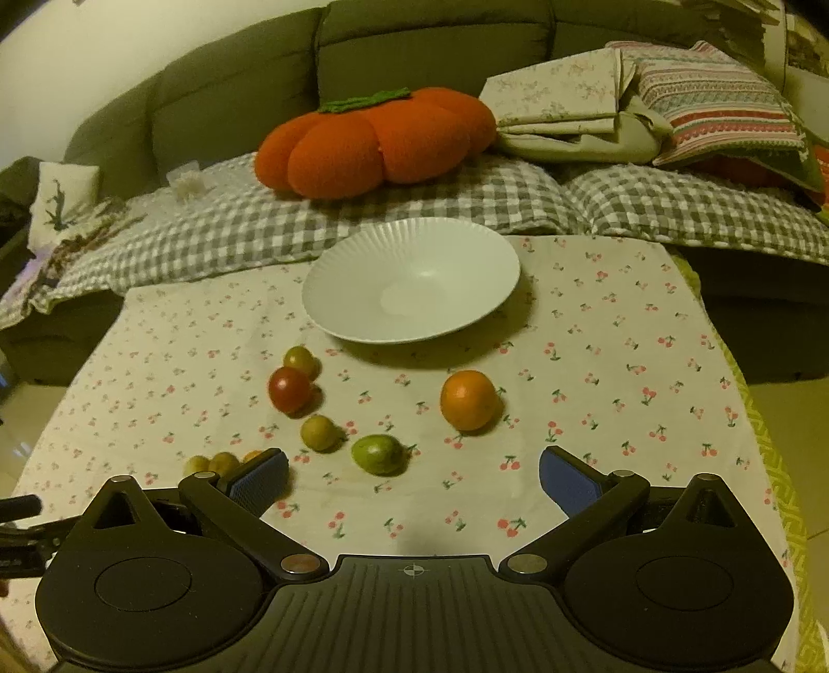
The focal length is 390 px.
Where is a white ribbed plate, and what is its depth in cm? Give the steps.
Position in the image: (401, 281)
Edges: (302, 299), (518, 261)
Size in pixels = √((518 - 302)² + (299 - 261)²) = 219 px
Actual size ≈ 21.0 cm
Distance = focal length × actual size / size in pixels = 390 × 21.0 / 219 = 37.4 cm
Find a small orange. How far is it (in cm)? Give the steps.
Position in the image: (470, 403)
Edges: (447, 379), (489, 421)
Size in pixels = √((489 - 447)² + (421 - 379)²) = 59 px
Actual size ≈ 4.2 cm
Distance = focal length × actual size / size in pixels = 390 × 4.2 / 59 = 27.8 cm
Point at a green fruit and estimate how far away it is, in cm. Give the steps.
Position in the image: (378, 454)
Edges: (352, 455), (404, 455)
Size in pixels = 404 - 352 = 52 px
Actual size ≈ 3.6 cm
Distance = focal length × actual size / size in pixels = 390 × 3.6 / 52 = 27.0 cm
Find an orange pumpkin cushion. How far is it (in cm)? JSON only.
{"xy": [407, 139], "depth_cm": 41.1}
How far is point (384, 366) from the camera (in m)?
0.331
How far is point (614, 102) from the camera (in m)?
0.427
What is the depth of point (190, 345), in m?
0.403
